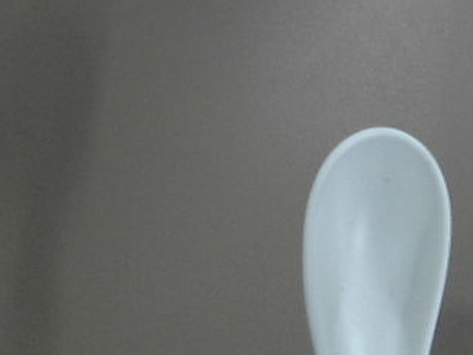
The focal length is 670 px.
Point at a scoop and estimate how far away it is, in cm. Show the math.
Location: (379, 216)
Edge pixels: (305, 291), (439, 298)
Size in the image = sqrt((439 - 305)**2 + (298 - 291)**2) = 134 px
Real size ~ 3.3 cm
Depth = focal length * real size / size in the image = 670 * 3.3 / 134 = 16.5 cm
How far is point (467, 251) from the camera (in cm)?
37.6
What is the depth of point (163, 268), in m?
0.315
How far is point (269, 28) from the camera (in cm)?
37.2
